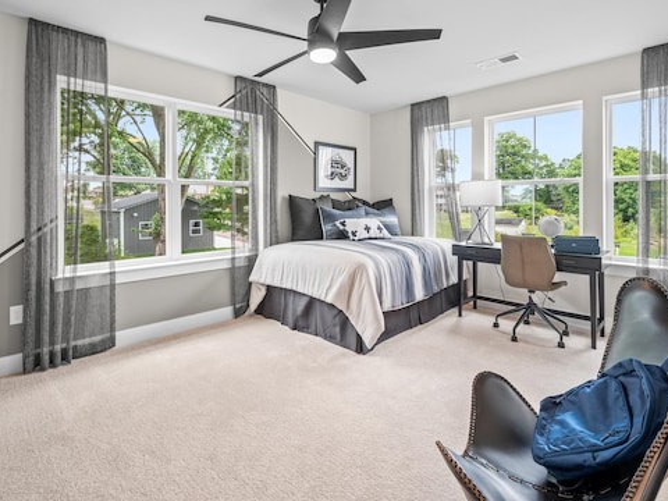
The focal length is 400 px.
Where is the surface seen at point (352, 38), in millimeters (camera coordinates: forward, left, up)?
(2596, -116, 1378)

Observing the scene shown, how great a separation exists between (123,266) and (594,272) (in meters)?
3.89

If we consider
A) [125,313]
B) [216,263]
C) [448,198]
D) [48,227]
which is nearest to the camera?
[48,227]

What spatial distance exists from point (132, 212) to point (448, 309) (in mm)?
3385

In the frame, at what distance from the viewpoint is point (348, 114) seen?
17.5ft

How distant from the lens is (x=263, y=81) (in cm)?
413

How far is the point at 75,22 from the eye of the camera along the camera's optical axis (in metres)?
2.72

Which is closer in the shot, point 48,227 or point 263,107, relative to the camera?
point 48,227

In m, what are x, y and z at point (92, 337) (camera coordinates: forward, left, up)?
(2.98, 1.88, -0.68)

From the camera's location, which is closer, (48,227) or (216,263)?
(48,227)

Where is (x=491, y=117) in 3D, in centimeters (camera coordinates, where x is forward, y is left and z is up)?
(454, -174, 148)

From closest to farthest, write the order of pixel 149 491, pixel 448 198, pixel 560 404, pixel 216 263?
pixel 560 404
pixel 149 491
pixel 216 263
pixel 448 198

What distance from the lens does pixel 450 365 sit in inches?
116

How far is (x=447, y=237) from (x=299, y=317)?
7.53ft

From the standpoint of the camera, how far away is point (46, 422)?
80.5 inches

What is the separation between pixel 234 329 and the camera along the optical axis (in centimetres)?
370

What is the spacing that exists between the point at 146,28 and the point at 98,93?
0.62 metres

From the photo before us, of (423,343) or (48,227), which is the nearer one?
(48,227)

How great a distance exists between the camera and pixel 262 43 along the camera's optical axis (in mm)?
3210

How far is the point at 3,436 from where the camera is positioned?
1905mm

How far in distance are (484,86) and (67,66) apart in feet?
13.1

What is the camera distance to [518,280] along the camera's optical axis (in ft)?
11.9

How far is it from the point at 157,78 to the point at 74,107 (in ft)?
2.67
